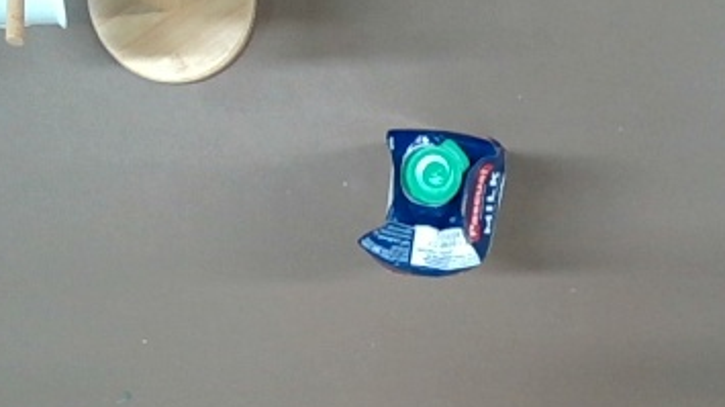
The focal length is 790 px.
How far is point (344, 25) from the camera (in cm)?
59.6
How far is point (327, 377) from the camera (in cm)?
63.8
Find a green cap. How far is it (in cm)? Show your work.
Location: (436, 168)
Edge pixels: (401, 172), (464, 172)
Span in pixels = 464 - 401 = 63 px
True span ~ 3.3 cm
Depth = focal length * true span / span in pixels = 790 * 3.3 / 63 = 41.4 cm
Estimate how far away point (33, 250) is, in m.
0.628
